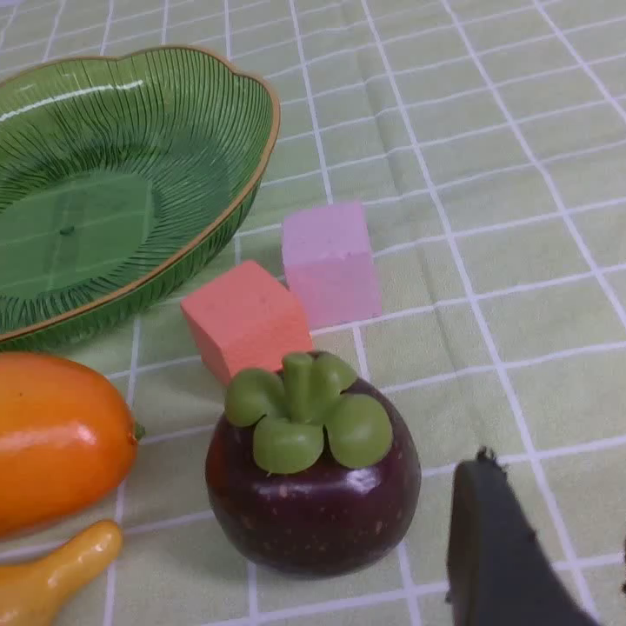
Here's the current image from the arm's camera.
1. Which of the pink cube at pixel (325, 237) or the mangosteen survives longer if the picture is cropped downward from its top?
the mangosteen
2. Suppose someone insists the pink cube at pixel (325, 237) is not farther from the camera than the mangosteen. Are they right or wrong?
wrong
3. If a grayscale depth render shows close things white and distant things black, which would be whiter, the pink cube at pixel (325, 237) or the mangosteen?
the mangosteen
